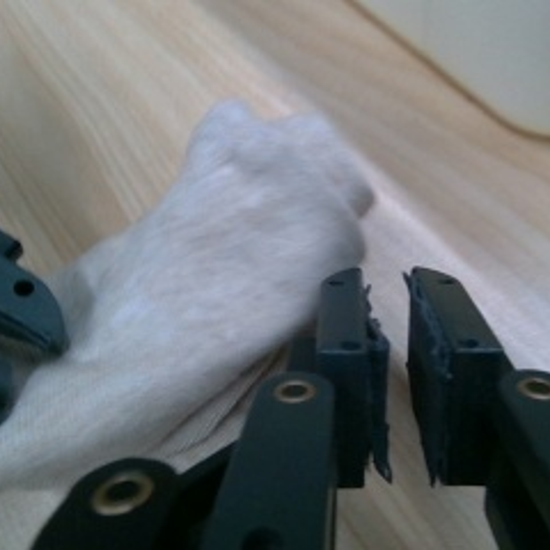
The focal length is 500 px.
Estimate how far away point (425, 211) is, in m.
0.137
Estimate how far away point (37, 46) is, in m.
0.180
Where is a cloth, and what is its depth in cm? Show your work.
Pixel: (186, 299)
Edge pixels: (50, 487), (313, 115)
Span in the image = sqrt((313 - 50)**2 + (487 - 115)**2) = 456 px
Actual span ~ 7.5 cm
Depth = focal length * actual span / span in the image = 500 * 7.5 / 456 = 8.2 cm
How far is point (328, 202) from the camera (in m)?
0.088
